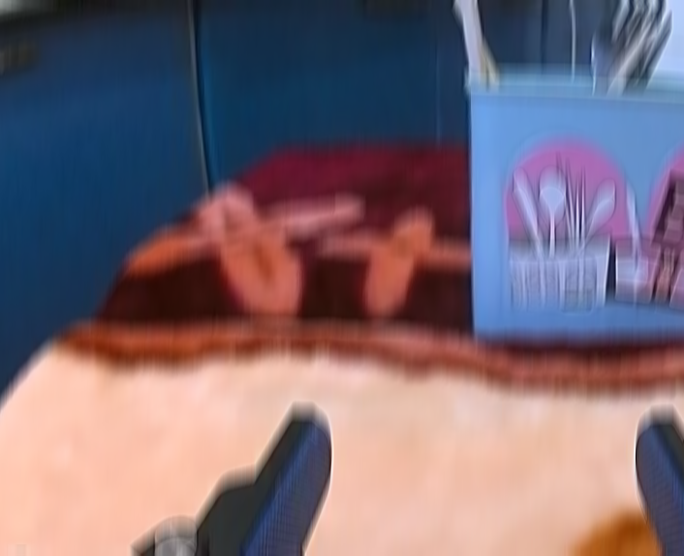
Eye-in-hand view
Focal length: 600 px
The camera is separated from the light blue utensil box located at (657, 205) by 9 in.
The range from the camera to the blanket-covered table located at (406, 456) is 8 in.
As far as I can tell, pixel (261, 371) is 10 in from the camera.
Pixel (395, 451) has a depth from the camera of 8 in.
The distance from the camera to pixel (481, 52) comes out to 10 in.
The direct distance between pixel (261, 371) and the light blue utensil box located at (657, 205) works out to 7 in.
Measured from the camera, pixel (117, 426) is 9 in away.
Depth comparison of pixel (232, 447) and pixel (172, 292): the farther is pixel (172, 292).
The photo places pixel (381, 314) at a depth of 11 in.
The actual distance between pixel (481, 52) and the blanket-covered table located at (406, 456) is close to 7 in.
